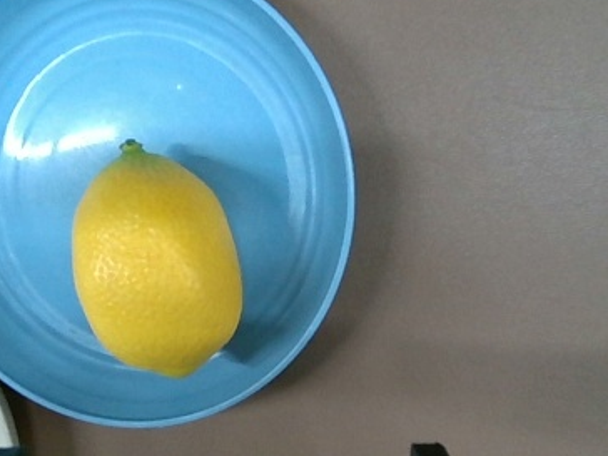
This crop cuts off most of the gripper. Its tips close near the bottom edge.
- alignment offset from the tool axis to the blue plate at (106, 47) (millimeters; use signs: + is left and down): (+57, -120)
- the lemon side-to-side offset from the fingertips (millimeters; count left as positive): +27
